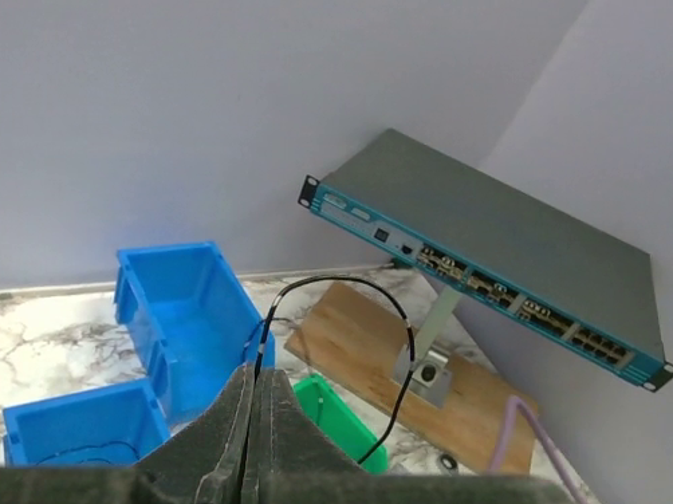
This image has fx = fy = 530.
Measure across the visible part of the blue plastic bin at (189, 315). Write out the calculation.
Physical size ≈ 17.2 cm
Opposite edges: (134, 345), (245, 290)
Apparent size = √((245 - 134)² + (345 - 290)²) = 124 px
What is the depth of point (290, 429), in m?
0.095
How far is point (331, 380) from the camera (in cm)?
84.4
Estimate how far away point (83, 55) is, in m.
0.573
